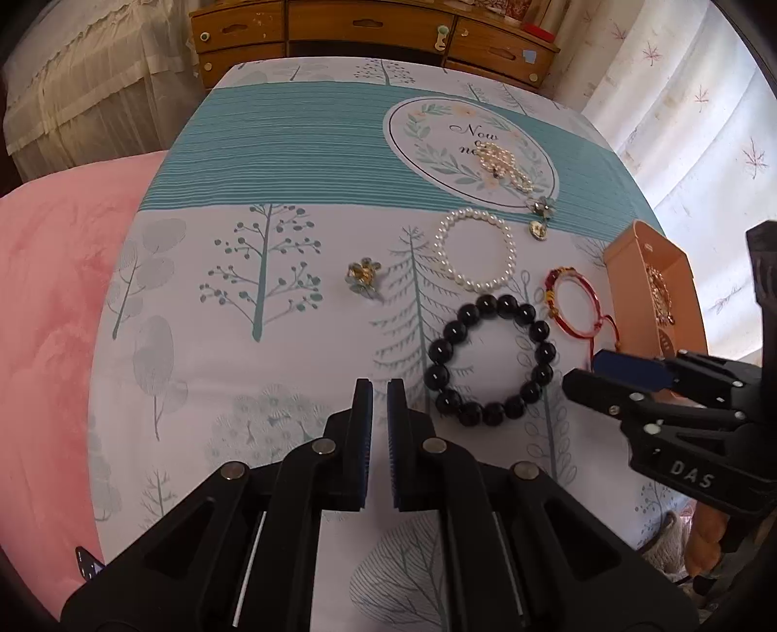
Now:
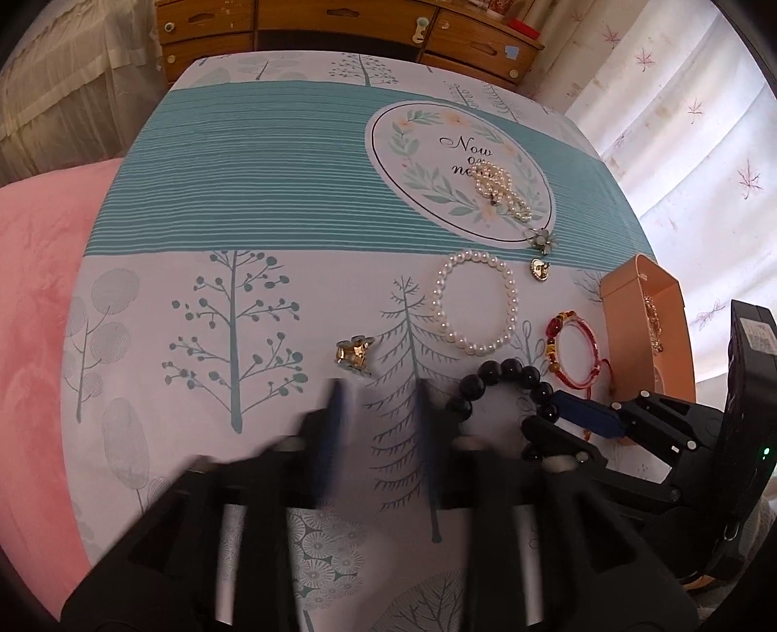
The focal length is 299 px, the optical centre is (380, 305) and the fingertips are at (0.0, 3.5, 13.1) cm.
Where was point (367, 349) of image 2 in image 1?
[374, 273]
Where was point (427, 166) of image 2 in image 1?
[436, 146]
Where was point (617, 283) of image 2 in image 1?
[618, 247]
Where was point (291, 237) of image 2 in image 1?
[317, 195]
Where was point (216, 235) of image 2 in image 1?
[255, 193]
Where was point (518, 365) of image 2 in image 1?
[514, 301]
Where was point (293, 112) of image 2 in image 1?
[322, 105]
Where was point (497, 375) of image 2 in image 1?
[493, 308]
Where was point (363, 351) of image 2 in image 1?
[370, 273]
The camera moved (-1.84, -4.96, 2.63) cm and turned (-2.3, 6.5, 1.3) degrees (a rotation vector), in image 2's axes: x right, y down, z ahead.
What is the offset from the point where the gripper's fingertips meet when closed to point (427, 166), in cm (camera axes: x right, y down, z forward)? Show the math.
Same point in image 1: (436, 146)
Lens distortion: too large to triangulate
Estimated depth ≈ 23.6 cm
Right of the camera ≈ 4.0 cm
Down from the camera ≈ -11.9 cm
From the fingertips = (right, down, depth) - fingertips = (4.0, -11.9, 23.6) - (0.0, 3.5, 13.1) = (4.0, -15.4, 10.5) cm
Between the fingers? no
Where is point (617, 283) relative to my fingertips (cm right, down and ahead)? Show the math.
Same point in image 1: (618, 247)
Lens distortion: large, but it has little effect on this depth
Corrected for the turn = (618, 247) rotated by (2.3, -6.5, -1.3) degrees = (567, 235)
Parallax in x = 567 - 617 = -50 px
Pixels from centre = 567 - 380 = 187 px
Depth = (focal length × move right - pixels from centre × move ahead) / parallax = (299 × (-1.84) - 187 × 2.63) / (-50) = (-550.16 - 491.81) / (-50) = -1041.97 / (-50) = 20.8 cm
Right of the camera ≈ 21.5 cm
Down from the camera ≈ -2.0 cm
From the fingertips = (right, down, depth) - fingertips = (21.5, -2.0, 20.8) - (0.0, 3.5, 13.1) = (21.5, -5.5, 7.7) cm
Between the fingers? no
